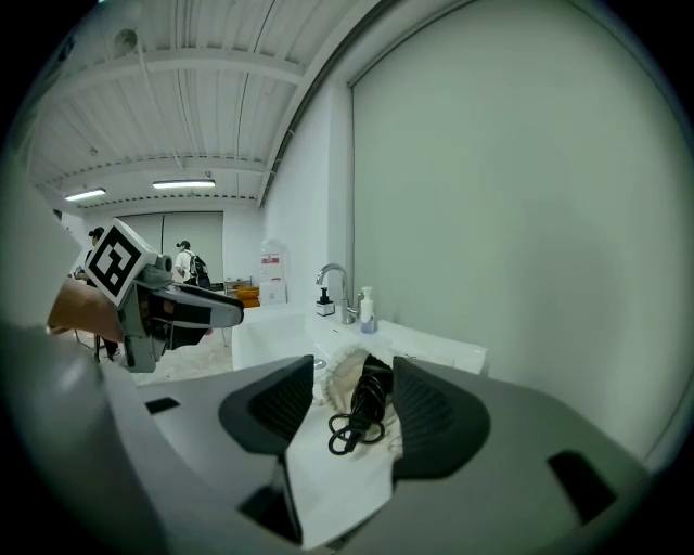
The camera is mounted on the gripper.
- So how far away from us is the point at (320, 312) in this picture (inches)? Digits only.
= 32.4
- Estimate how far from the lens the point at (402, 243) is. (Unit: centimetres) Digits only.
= 71.2
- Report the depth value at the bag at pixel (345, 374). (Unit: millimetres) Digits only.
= 300
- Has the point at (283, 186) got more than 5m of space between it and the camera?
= Nope
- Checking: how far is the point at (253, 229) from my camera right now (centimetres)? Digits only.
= 431.5
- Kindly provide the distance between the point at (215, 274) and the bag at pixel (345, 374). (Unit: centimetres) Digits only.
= 520.7
